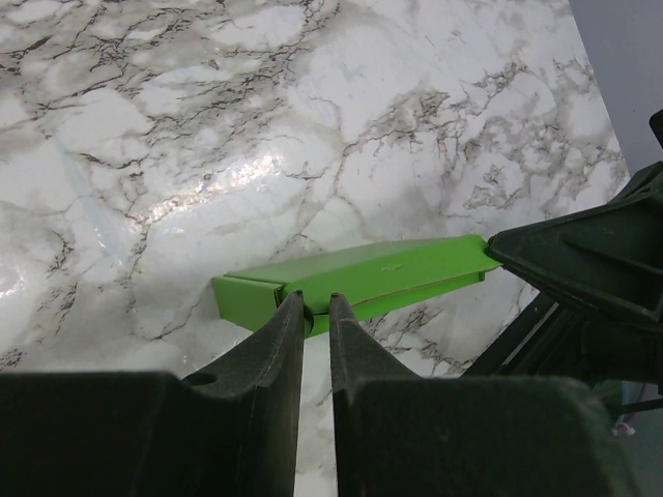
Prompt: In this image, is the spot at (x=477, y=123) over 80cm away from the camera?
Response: No

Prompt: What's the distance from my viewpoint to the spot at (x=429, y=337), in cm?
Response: About 30.8cm

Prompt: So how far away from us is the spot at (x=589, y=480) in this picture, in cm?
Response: About 2.9cm

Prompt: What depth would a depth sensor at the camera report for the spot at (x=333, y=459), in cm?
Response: About 25.3cm

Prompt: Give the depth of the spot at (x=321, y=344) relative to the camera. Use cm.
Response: About 25.9cm

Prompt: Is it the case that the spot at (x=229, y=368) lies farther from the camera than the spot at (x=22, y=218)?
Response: No

